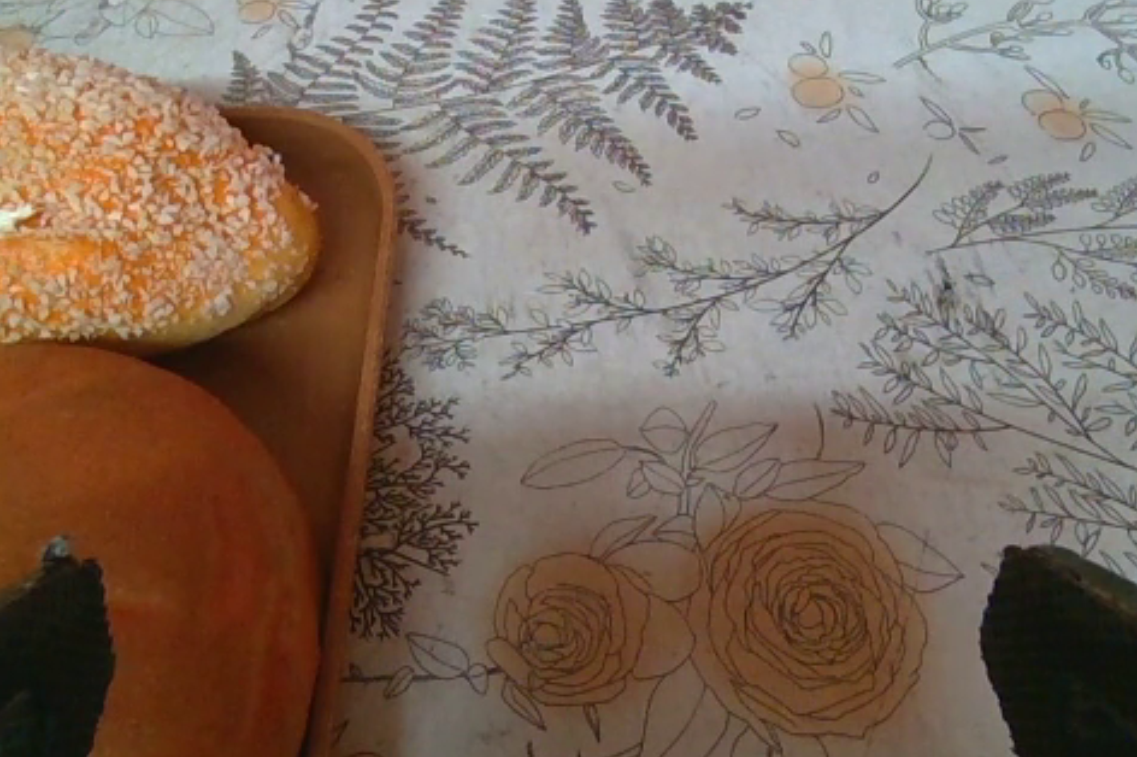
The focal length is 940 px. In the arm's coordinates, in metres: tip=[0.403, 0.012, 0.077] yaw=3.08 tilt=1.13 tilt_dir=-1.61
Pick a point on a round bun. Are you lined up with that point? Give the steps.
Round bun: pixel (95, 473)
Spot straight below the gripper: (564, 751)
Offset right in the picture ~ -0.064 m
Offset up in the picture ~ 0.026 m
Picture right, in the arm's axes = (cos(yaw), sin(yaw)) = (cos(3.08), sin(3.08)) = (-0.998, 0.062)
Picture up, in the arm's axes = (-sin(yaw), cos(yaw)) = (-0.062, -0.998)
Move = offset right * picture right + offset up * picture up = -0.064 * (-0.998, 0.062) + 0.026 * (-0.062, -0.998) = (0.062, -0.030) m
Target = tip + move = (0.403, 0.012) + (0.062, -0.030) = (0.465, -0.018) m
Distance to move = sqrt(0.062**2 + (-0.030)**2) = 0.069 m
Lined up (within 0.02 m)? 0.069 >= 0.02, so no
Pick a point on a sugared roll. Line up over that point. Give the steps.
Sugared roll: pixel (25, 198)
Spot straight below the gripper: (564, 751)
Offset right in the picture ~ -0.089 m
Offset up in the picture ~ 0.077 m
Picture right, in the arm's axes = (cos(yaw), sin(yaw)) = (cos(3.08), sin(3.08)) = (-0.998, 0.062)
Picture up, in the arm's axes = (-sin(yaw), cos(yaw)) = (-0.062, -0.998)
Move = offset right * picture right + offset up * picture up = -0.089 * (-0.998, 0.062) + 0.077 * (-0.062, -0.998) = (0.084, -0.082) m
Target = tip + move = (0.403, 0.012) + (0.084, -0.082) = (0.487, -0.070) m
Distance to move = sqrt(0.084**2 + (-0.082)**2) = 0.117 m
Lined up before the move (within 0.02 m)? 0.117 >= 0.02, so no
